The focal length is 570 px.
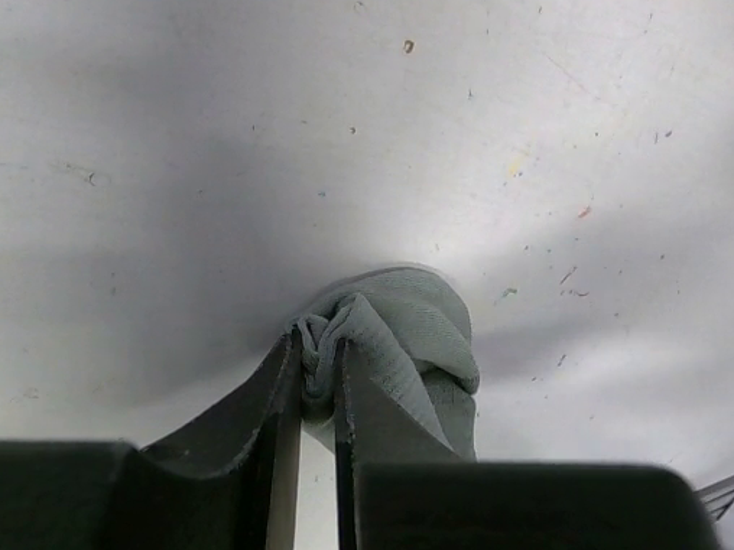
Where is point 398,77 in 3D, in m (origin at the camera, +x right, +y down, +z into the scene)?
(0.007, -0.047, 0.135)

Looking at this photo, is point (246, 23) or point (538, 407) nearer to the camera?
point (246, 23)

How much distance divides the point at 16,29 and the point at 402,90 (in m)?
0.081

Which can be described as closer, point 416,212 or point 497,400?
point 416,212

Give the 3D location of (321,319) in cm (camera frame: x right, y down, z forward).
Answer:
(-1.3, 1.2, 15.4)

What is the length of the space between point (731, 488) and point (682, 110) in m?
0.571

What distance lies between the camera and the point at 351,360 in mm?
122

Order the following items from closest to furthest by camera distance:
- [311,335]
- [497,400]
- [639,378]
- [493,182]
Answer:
[311,335] < [493,182] < [497,400] < [639,378]

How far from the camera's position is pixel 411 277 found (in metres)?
0.171

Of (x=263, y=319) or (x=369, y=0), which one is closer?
(x=369, y=0)

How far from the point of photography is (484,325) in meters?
0.208

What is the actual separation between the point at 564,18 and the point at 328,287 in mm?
96

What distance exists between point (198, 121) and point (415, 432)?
76mm

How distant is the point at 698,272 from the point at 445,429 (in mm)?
175

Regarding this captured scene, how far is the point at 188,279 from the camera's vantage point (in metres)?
0.133

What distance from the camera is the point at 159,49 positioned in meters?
0.104

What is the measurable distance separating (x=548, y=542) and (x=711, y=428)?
1.633 ft

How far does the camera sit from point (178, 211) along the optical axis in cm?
12.3

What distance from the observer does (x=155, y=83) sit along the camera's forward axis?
0.351 ft

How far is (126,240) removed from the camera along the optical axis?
0.393 ft

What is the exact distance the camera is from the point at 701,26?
0.603ft

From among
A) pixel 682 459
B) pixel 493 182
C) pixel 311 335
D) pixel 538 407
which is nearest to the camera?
pixel 311 335

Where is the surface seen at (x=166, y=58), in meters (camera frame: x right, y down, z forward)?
(-0.038, -0.041, 0.106)
